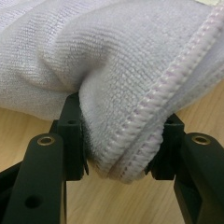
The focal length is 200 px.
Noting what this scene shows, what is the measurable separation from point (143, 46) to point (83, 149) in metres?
0.045

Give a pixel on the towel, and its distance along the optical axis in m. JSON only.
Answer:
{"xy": [124, 140], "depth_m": 0.072}

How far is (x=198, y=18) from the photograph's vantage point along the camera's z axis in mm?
66

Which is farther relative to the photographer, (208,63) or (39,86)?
(39,86)

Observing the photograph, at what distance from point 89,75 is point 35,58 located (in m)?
0.027

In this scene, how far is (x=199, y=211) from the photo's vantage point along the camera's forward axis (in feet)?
0.218

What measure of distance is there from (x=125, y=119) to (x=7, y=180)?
0.044 m

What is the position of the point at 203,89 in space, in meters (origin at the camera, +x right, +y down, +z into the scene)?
(0.031, -0.008, 0.072)

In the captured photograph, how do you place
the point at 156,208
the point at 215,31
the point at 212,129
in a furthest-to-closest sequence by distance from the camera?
the point at 212,129 > the point at 156,208 > the point at 215,31

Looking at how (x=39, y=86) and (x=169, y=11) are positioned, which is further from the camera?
(x=39, y=86)

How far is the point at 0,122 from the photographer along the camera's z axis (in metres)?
0.171

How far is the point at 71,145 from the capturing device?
0.248ft

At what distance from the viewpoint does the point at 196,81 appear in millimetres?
70

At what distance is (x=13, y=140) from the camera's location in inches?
6.35

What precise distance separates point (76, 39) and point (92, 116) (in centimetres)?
3.2

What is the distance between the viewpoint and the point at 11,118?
6.78 inches

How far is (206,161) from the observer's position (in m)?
0.063

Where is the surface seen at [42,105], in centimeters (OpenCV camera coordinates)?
(-3.9, -0.3, 11.0)
